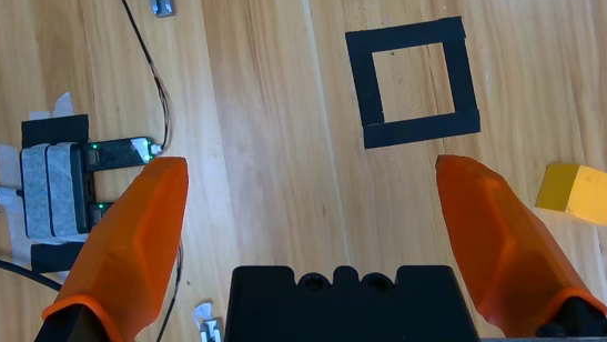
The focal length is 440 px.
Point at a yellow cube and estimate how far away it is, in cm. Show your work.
Location: (579, 193)
Edges: (573, 216), (587, 167)
Size in the image = √((587 - 573)² + (216 - 167)²) = 51 px
Actual size ≈ 4.0 cm
Depth = focal length · actual size / size in the image = 440 · 4.0 / 51 = 34.5 cm
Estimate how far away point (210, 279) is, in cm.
36.4
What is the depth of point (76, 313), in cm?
8.1
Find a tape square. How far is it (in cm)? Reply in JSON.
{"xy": [413, 83], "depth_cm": 37.5}
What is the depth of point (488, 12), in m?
0.379
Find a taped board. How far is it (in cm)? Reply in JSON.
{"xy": [76, 177], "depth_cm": 34.5}
